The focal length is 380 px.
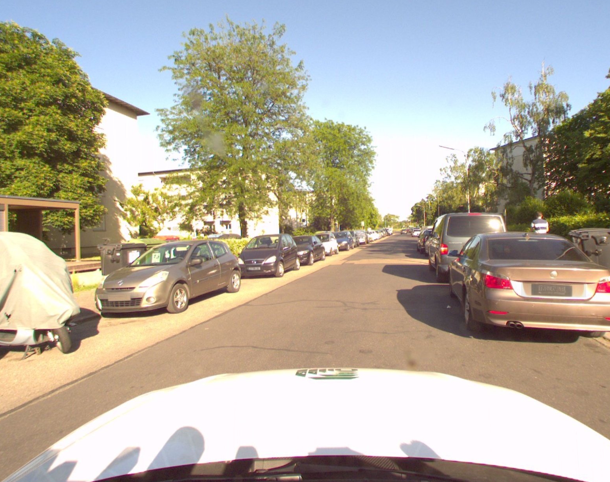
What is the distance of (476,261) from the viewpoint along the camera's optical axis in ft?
17.6

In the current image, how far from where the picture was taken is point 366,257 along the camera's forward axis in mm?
20803

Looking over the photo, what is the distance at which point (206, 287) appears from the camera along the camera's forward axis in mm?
9100

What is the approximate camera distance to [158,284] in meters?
7.60

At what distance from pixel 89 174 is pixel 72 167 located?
1.03 m

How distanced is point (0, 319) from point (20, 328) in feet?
1.16

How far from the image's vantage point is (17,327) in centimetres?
536

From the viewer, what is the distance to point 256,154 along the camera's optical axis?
94.3 ft

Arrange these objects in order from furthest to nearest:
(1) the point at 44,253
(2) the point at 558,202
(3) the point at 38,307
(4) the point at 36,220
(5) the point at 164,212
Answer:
1. (5) the point at 164,212
2. (4) the point at 36,220
3. (2) the point at 558,202
4. (1) the point at 44,253
5. (3) the point at 38,307

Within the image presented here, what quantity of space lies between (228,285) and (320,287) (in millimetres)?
2459

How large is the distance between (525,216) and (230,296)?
18738mm

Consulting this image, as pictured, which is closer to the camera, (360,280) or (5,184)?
(360,280)

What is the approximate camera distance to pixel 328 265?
58.1 feet

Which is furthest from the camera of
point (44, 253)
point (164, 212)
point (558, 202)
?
point (164, 212)

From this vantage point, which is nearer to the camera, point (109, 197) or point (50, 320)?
point (50, 320)

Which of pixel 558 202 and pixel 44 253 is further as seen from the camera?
pixel 558 202

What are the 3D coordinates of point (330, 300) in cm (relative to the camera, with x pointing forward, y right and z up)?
(820, 57, -126)

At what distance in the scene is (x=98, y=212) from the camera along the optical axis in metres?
23.1

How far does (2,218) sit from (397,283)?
1430cm

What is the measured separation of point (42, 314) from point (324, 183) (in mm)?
62364

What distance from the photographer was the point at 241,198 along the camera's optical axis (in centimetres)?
2657

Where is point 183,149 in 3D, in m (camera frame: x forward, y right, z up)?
(28.74, -9.07, 6.79)

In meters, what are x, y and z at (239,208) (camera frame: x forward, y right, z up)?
(31.72, -5.34, 2.72)
